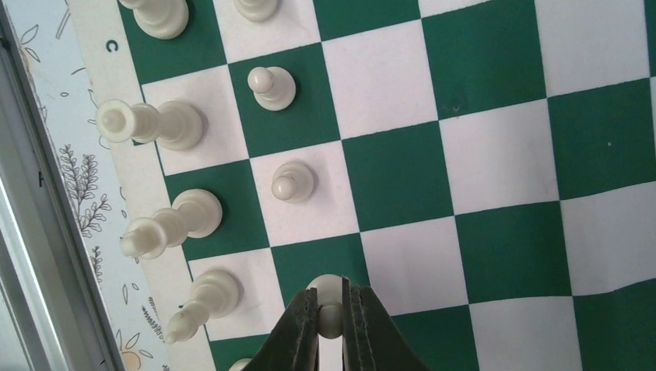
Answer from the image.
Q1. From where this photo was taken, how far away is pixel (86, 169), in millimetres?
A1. Roughly 141 millimetres from the viewpoint.

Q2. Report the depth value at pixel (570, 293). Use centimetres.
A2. I'd say 12.8 centimetres.

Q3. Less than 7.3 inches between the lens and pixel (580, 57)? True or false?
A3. True

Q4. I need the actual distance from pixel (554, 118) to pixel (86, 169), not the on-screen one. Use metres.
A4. Just about 0.187 metres.

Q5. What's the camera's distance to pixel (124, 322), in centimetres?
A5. About 14.9 centimetres.

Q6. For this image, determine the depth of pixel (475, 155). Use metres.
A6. The depth is 0.125 metres.

